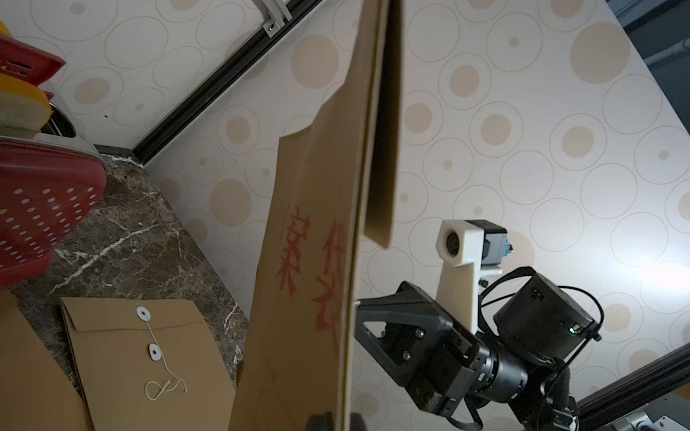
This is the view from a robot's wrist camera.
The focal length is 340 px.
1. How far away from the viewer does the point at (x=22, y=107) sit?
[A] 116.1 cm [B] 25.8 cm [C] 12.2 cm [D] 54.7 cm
B
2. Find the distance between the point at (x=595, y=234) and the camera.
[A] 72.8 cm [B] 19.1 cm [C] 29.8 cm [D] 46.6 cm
A
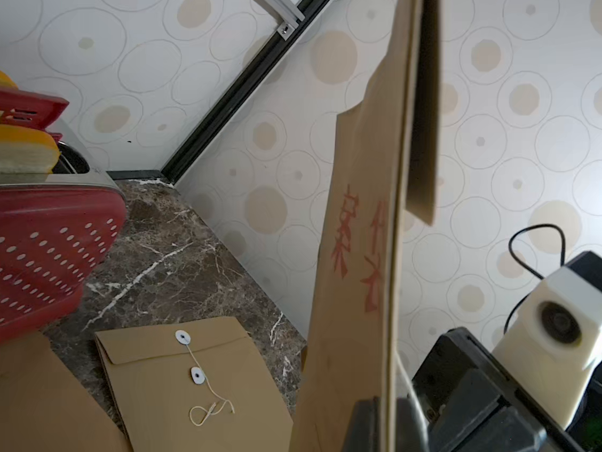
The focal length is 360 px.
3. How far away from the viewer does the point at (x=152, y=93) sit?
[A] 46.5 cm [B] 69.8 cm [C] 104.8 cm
B
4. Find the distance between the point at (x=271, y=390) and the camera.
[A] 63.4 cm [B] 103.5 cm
A
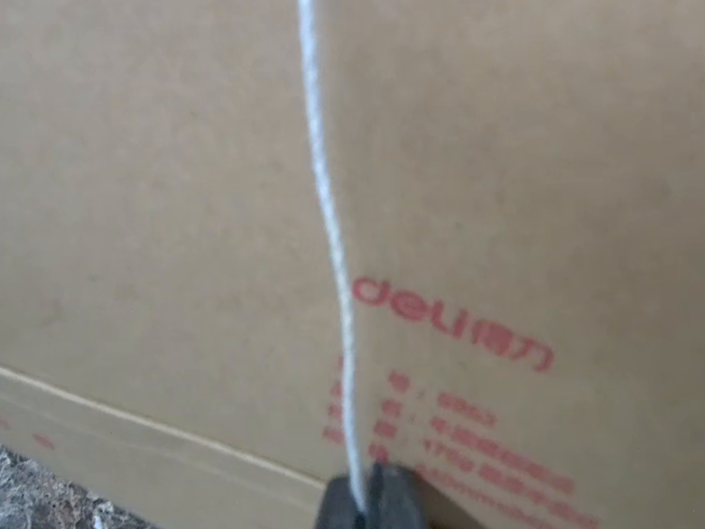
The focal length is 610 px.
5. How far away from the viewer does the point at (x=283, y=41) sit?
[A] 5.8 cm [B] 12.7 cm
A
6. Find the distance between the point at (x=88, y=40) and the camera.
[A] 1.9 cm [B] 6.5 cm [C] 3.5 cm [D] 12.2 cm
B
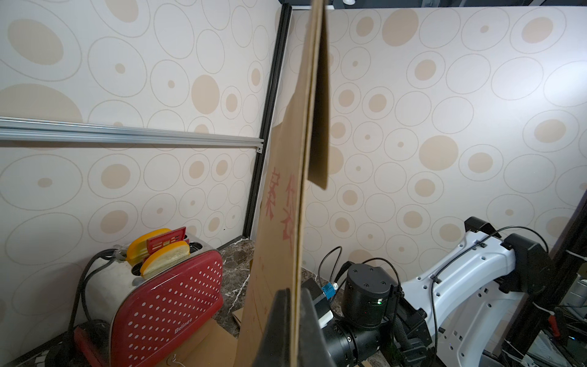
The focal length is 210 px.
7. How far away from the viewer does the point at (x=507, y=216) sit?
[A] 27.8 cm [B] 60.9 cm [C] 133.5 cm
B
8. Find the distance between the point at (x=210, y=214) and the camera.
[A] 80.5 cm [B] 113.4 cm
A
